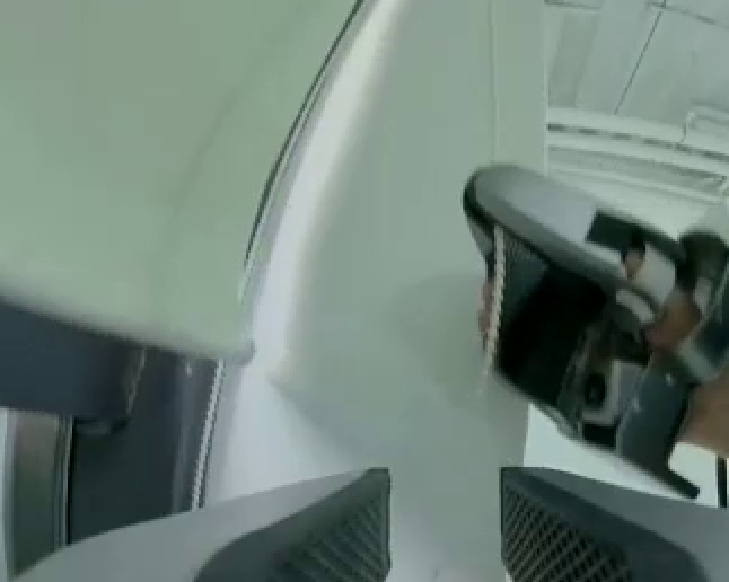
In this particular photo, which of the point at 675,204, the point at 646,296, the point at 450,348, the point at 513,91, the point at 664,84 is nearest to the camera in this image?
the point at 646,296

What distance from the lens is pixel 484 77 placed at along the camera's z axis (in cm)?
29.5

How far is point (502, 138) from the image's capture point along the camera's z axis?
266 mm

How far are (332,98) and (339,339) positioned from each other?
256 millimetres

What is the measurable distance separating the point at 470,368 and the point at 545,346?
0.068m

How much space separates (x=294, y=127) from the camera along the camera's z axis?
1.049 feet

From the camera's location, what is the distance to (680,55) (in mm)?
1060

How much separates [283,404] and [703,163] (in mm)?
2254

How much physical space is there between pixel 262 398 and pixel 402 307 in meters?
0.129

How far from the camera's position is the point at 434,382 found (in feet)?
0.730

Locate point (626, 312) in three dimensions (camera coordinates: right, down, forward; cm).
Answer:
(11.6, 0.9, 12.3)

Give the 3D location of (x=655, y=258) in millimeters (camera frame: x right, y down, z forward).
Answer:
(126, -16, 115)

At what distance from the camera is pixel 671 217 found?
151.0 centimetres

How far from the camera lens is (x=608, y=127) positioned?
1.367m

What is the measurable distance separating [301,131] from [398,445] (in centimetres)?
29.7

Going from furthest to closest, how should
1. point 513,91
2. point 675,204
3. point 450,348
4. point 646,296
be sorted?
1. point 675,204
2. point 513,91
3. point 450,348
4. point 646,296

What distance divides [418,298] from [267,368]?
0.130m

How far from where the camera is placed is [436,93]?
30.4 centimetres

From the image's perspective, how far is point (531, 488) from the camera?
0.082 meters

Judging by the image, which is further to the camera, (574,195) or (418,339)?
(418,339)

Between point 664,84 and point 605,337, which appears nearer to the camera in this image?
point 605,337

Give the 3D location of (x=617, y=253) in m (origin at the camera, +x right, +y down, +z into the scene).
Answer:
(0.105, -0.017, 0.118)

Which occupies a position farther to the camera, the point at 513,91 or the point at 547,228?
the point at 513,91
